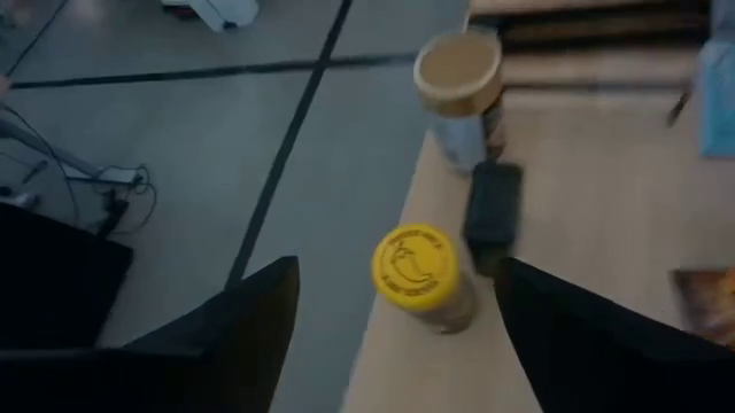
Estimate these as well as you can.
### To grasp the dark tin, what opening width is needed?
3.2 centimetres.

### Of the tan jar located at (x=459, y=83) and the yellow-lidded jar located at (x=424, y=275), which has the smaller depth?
The yellow-lidded jar.

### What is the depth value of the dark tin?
22.7 centimetres.

